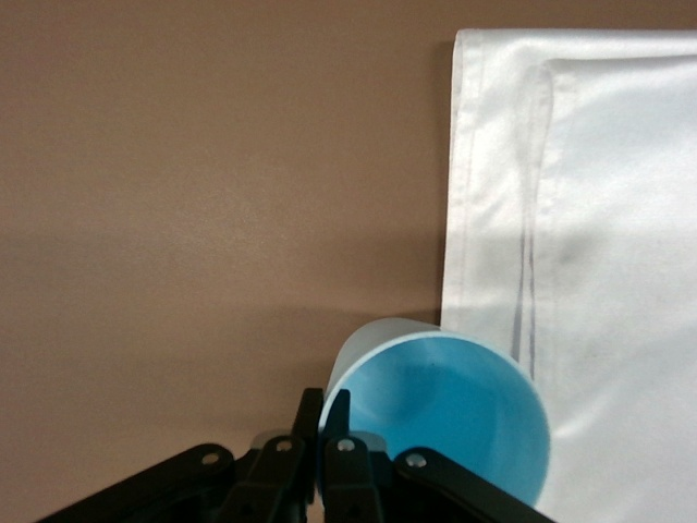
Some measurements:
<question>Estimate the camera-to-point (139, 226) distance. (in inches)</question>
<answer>8.9 in or so.</answer>
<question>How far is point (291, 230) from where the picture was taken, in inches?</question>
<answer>Somewhere near 8.8 in.</answer>
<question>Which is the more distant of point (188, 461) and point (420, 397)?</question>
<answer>That would be point (420, 397).</answer>
